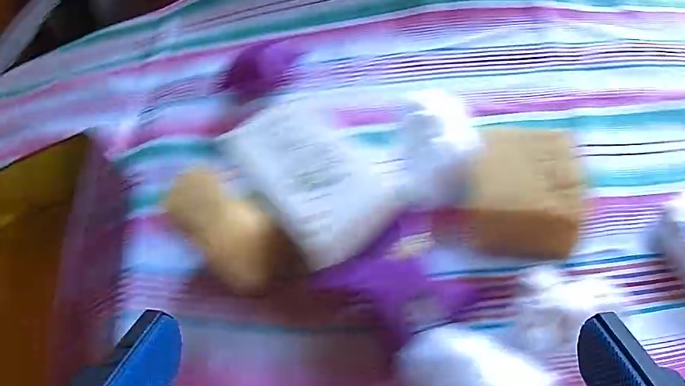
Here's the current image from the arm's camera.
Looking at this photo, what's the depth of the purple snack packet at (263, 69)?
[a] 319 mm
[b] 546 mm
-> a
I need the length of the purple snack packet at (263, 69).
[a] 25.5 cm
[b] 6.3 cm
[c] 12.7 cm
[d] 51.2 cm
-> b
